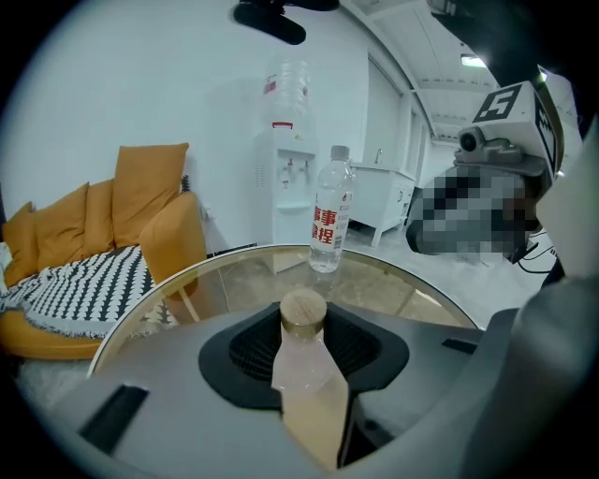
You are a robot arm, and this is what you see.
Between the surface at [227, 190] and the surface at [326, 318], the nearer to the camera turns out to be the surface at [326, 318].
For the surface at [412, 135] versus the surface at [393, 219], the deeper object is the surface at [412, 135].
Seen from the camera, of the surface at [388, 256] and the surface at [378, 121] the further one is the surface at [378, 121].
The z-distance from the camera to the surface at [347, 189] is 0.2 m.
